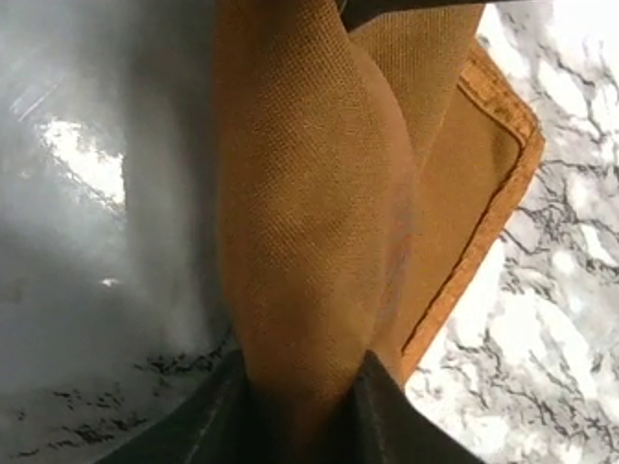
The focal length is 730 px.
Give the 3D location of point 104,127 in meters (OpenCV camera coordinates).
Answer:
(-0.036, -0.018, 0.130)

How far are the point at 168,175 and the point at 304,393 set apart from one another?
4.9 cm

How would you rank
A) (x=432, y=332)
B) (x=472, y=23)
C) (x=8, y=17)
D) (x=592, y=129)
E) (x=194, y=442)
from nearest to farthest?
(x=194, y=442) → (x=8, y=17) → (x=472, y=23) → (x=432, y=332) → (x=592, y=129)

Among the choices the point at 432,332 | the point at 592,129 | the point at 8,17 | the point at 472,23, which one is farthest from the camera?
the point at 592,129

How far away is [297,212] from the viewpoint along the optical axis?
115 mm

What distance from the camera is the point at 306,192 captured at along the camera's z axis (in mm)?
115

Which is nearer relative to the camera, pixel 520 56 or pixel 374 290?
pixel 374 290

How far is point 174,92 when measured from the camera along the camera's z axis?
13.6 centimetres

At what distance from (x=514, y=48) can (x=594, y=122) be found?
3.8cm

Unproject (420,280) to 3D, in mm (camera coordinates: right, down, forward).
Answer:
(26, 12, 170)

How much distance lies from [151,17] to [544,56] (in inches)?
4.09

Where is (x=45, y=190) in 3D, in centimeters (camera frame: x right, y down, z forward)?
(-4.6, -0.7, 12.6)

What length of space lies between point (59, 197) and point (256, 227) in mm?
38

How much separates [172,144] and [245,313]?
0.038m

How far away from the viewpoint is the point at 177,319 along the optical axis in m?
0.144

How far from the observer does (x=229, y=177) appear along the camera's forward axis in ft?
0.391

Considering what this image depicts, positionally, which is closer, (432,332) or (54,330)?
(54,330)

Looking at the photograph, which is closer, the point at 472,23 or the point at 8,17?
the point at 8,17

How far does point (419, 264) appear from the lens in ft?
0.553

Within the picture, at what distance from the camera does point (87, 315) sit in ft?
0.439

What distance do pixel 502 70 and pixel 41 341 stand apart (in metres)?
0.122

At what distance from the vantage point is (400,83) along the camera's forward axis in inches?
5.29

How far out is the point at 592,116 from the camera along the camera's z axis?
7.90 inches
